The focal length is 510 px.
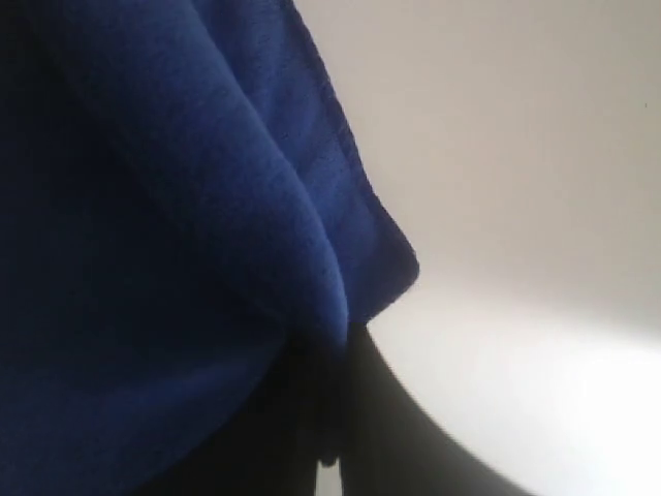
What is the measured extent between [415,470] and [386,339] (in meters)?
0.108

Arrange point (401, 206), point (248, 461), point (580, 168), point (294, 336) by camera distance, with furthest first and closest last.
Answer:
point (580, 168) > point (401, 206) > point (294, 336) > point (248, 461)

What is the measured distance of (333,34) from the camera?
0.150 m

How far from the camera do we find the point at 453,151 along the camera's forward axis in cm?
18.4

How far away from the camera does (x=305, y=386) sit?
87mm

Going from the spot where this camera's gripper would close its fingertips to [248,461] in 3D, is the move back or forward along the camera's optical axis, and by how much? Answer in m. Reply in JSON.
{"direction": "back", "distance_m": 0.055}

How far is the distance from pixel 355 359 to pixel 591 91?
200 mm

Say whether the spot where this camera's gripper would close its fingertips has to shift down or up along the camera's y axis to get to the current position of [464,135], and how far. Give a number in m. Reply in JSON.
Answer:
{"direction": "up", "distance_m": 0.066}

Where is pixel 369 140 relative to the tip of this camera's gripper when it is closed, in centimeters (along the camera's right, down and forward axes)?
(1.3, -6.0, 4.1)

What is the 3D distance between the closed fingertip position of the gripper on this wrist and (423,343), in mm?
71

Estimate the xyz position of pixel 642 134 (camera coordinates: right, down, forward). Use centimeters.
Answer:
(16.3, -4.8, 26.7)

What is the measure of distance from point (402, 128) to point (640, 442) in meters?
0.249

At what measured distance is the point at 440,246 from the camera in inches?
7.22

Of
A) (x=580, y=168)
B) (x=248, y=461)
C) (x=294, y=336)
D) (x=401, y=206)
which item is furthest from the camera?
(x=580, y=168)

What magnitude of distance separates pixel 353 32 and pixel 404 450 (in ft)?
0.405

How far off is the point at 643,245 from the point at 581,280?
0.063 metres

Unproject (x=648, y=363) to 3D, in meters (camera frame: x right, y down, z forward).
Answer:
(0.179, 0.076, 0.289)

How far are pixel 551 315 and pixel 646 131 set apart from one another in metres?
0.119

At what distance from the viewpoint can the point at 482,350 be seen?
0.661 ft

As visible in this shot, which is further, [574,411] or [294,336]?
[574,411]

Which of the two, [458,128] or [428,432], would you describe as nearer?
[428,432]

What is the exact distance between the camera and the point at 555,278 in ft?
0.749

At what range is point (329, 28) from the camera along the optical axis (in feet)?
0.490

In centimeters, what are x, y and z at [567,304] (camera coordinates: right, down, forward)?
(10.9, 3.5, 23.5)

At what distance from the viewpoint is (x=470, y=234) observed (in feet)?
0.633

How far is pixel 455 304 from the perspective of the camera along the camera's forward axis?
0.190 m

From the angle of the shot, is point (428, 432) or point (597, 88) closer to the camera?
point (428, 432)
